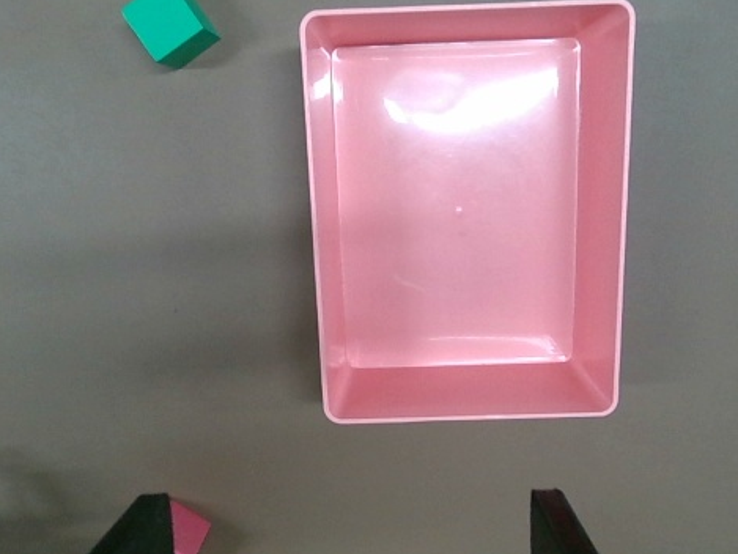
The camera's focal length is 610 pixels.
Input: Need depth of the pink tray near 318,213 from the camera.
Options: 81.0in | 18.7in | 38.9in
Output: 18.7in
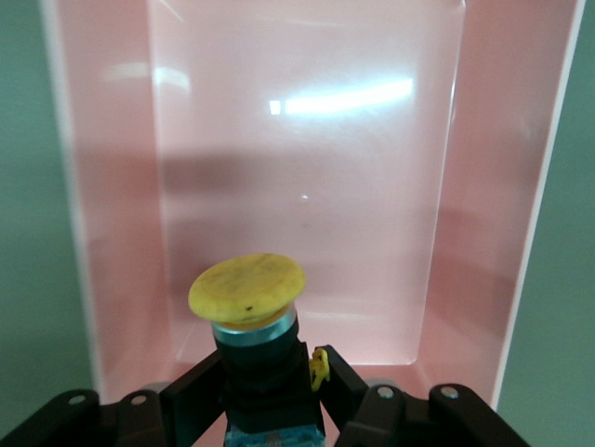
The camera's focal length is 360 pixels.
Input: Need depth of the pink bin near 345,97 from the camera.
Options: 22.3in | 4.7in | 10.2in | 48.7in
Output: 10.2in
